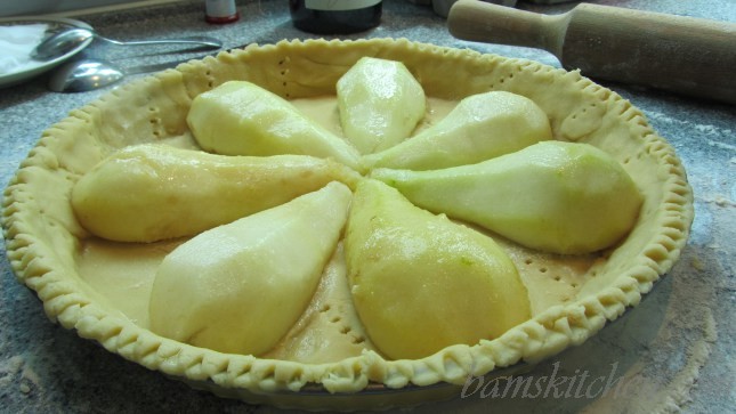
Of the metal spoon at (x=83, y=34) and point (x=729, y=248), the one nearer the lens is point (x=729, y=248).
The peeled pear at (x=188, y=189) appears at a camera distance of 17 in.
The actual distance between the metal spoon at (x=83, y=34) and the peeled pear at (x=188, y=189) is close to 8 in.
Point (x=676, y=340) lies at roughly 16 in from the camera.
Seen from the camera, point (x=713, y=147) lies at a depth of 20 in.
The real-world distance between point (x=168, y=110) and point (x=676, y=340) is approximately 10 in.
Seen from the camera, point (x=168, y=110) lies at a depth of 19 in.
